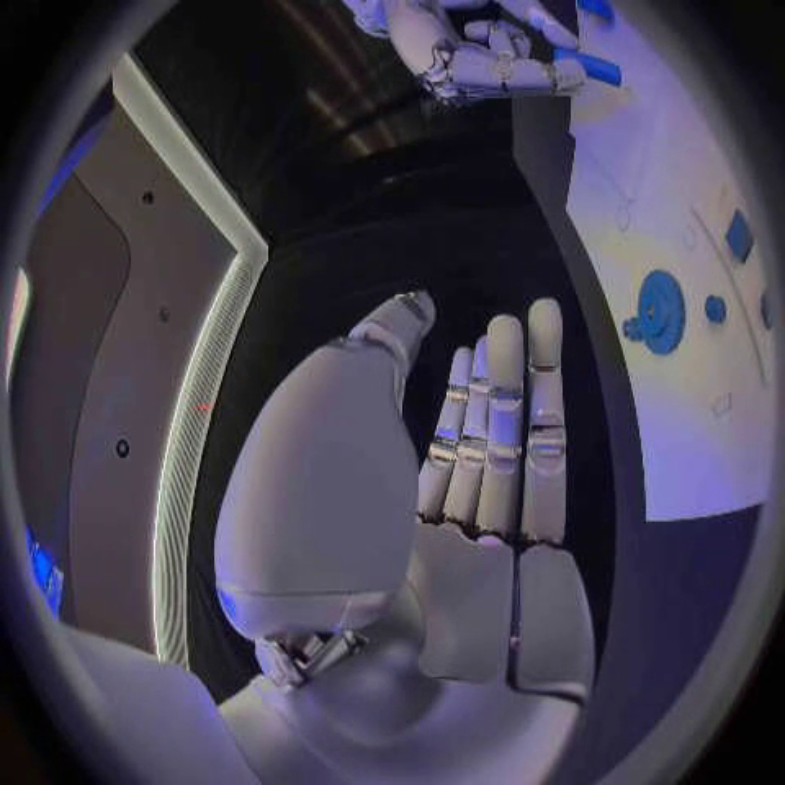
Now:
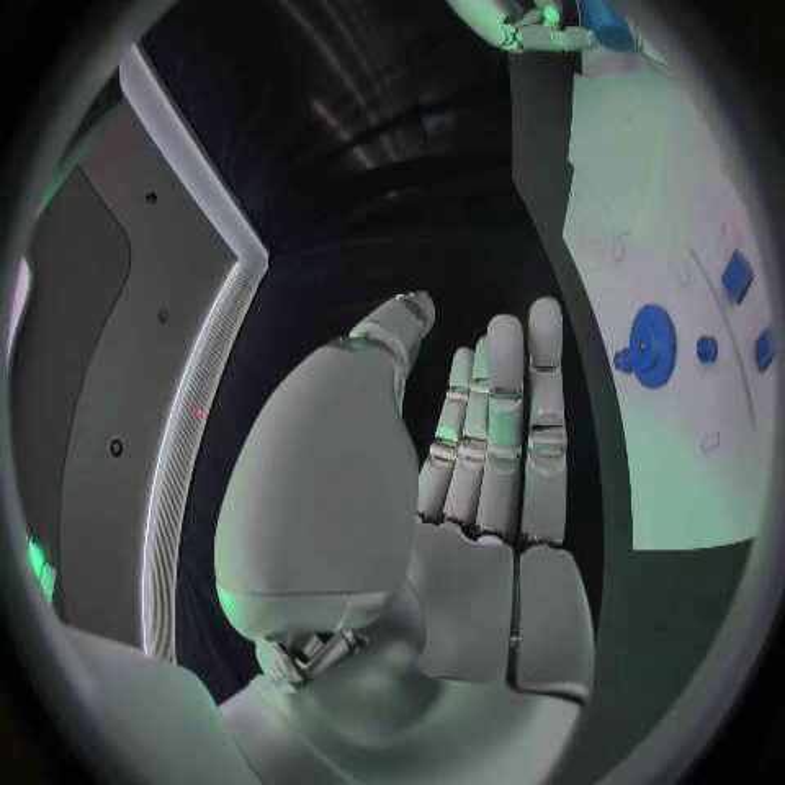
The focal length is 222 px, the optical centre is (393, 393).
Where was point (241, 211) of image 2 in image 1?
[238, 206]
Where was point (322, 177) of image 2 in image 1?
[320, 166]
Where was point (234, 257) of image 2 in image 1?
[234, 252]
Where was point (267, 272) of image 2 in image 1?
[267, 264]
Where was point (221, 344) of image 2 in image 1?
[223, 339]
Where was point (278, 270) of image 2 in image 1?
[278, 262]
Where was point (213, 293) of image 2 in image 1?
[213, 289]
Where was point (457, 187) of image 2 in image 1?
[456, 170]
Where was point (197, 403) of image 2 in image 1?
[201, 400]
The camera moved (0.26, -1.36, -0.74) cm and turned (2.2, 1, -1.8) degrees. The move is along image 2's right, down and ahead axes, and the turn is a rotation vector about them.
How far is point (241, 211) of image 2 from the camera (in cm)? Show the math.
Match in image 1: (238, 206)
Lens distortion: too large to triangulate
Depth by eye ~ 132.0 cm
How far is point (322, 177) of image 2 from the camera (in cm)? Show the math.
Match in image 1: (320, 166)
Lens distortion: too large to triangulate
Depth by eye ~ 120.8 cm
